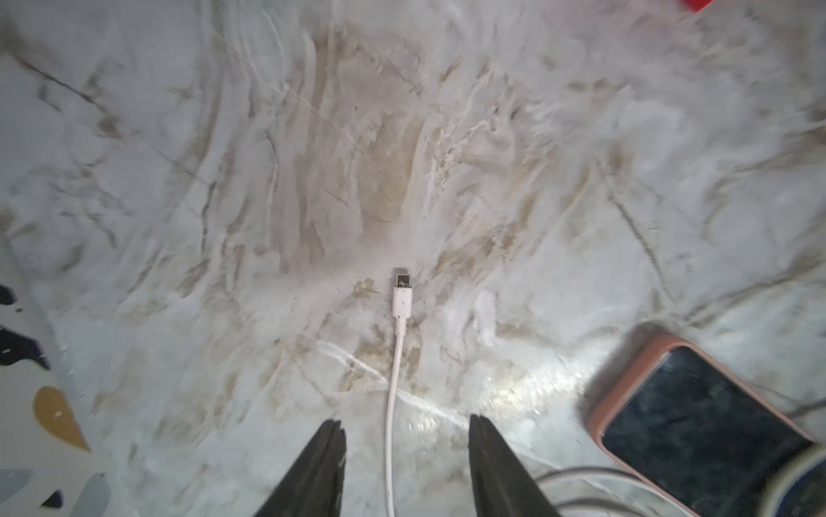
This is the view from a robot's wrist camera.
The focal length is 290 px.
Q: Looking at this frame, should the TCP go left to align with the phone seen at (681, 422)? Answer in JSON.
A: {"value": false}
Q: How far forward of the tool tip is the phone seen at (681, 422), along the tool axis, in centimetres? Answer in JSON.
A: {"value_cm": 4.6}
